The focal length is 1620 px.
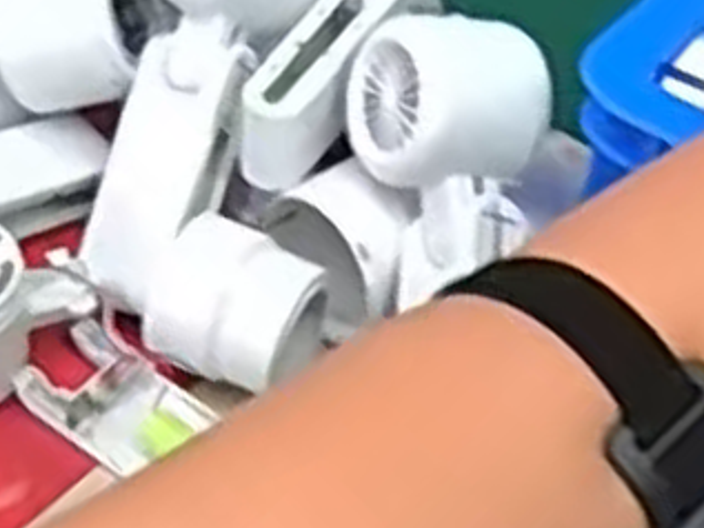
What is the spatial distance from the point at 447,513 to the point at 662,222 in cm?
11.2

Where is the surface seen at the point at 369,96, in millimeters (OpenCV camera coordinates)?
(6, -58, 558)

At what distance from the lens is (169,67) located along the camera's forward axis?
0.592 m

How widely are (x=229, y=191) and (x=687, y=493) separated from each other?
0.791ft

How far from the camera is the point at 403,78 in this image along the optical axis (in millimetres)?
541

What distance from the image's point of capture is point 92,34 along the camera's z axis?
59.6 cm

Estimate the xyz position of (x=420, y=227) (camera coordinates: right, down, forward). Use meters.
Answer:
(0.023, -0.013, 0.553)

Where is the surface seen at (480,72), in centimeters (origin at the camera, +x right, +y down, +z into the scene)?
(4.2, -6.3, 53.3)

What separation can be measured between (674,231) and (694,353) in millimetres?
35

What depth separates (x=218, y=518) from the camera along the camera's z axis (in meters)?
0.347

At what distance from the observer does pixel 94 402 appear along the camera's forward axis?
55.2 cm

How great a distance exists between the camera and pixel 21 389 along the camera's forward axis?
557mm

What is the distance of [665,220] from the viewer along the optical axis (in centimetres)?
42.5

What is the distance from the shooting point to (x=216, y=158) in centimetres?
58.4

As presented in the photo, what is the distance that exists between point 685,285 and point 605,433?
0.046m

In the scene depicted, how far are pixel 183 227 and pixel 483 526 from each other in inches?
9.11

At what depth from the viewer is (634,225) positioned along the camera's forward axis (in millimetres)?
425
